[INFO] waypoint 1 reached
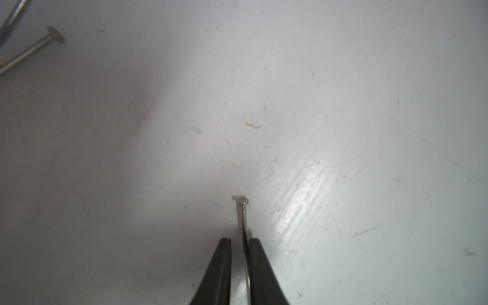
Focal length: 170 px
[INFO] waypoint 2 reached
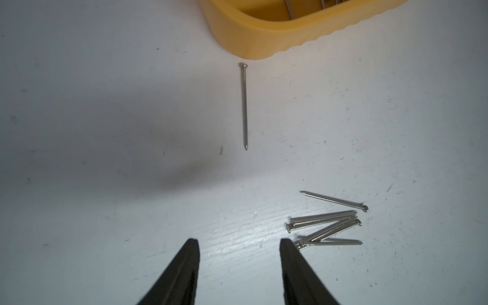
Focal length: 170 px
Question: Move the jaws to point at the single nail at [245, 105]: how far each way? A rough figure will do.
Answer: right: 0 centimetres, then up: 5 centimetres

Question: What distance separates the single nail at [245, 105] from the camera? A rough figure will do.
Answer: approximately 16 centimetres

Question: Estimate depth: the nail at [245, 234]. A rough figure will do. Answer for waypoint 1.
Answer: approximately 8 centimetres

